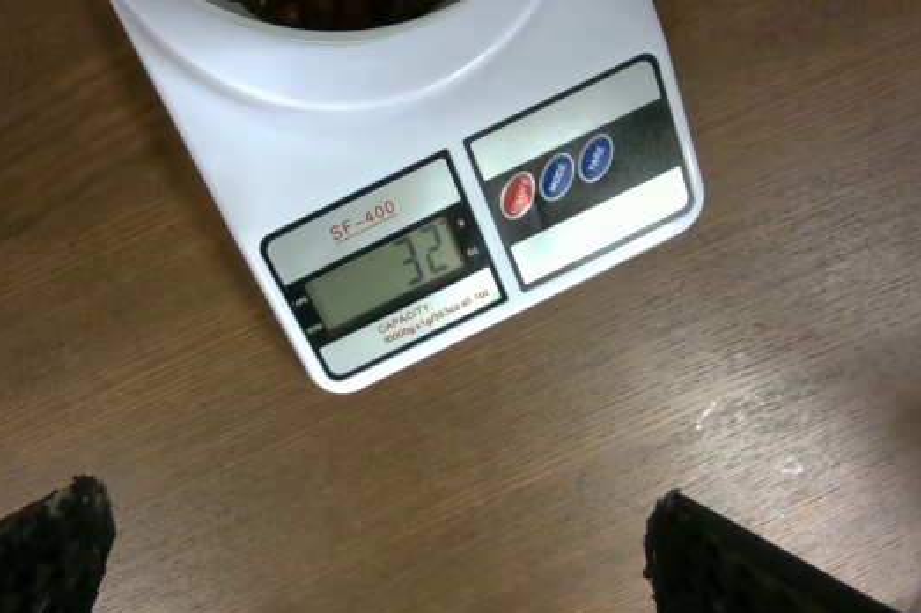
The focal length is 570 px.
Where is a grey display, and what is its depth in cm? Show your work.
Pixel: (414, 261)
Edge pixels: (317, 308), (455, 242)
Size in the image = √((455 - 317)² + (308 - 242)²) = 153 px
Actual size ≈ 5.1 cm
Distance = focal length · actual size / size in the image = 570 · 5.1 / 153 = 19.0 cm
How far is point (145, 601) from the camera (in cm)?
22.2
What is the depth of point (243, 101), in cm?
17.0
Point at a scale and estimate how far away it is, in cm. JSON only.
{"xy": [446, 159], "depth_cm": 18.3}
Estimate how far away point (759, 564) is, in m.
0.072
